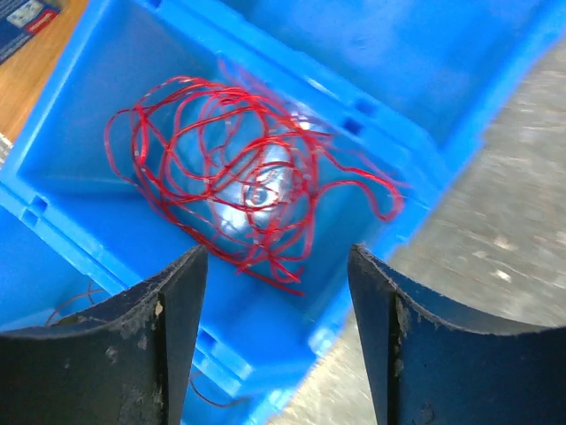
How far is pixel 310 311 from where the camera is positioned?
0.934 feet

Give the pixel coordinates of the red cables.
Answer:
(239, 195)

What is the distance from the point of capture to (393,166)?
6.85 inches

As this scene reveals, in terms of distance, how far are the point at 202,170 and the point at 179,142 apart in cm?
3.3

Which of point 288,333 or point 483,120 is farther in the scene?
point 288,333

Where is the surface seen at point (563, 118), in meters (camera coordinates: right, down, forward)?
(0.210, -0.070, 0.255)

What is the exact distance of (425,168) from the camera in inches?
7.31

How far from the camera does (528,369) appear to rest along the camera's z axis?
47mm

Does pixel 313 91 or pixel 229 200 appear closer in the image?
pixel 313 91

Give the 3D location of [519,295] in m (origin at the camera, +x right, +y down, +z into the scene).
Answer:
(0.184, 0.063, 0.264)

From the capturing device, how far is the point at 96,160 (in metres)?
0.262

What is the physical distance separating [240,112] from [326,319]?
182 mm

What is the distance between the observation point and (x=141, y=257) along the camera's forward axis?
0.723ft

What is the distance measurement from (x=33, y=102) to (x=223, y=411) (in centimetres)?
34.1

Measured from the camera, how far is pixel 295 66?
178 mm

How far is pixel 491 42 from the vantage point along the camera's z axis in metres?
0.259

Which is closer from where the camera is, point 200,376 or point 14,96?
point 200,376

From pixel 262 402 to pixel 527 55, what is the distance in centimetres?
28.6
